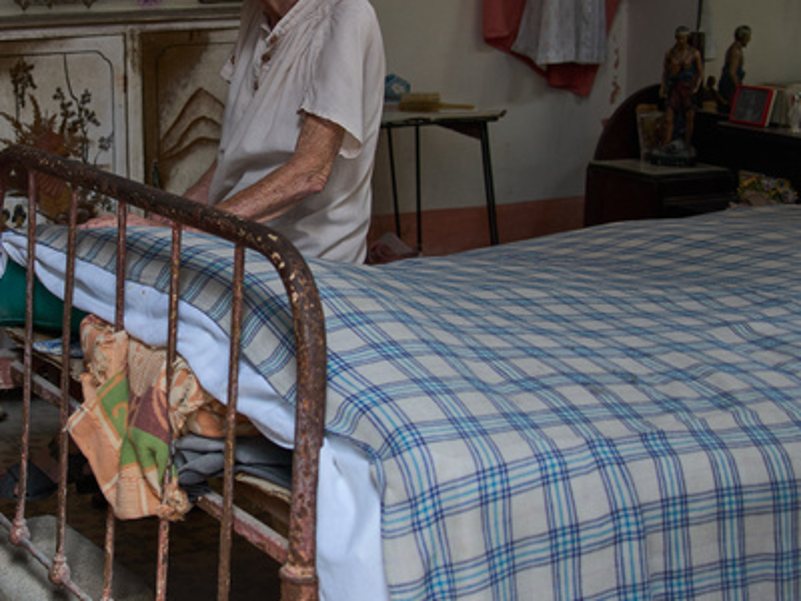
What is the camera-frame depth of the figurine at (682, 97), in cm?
470.0
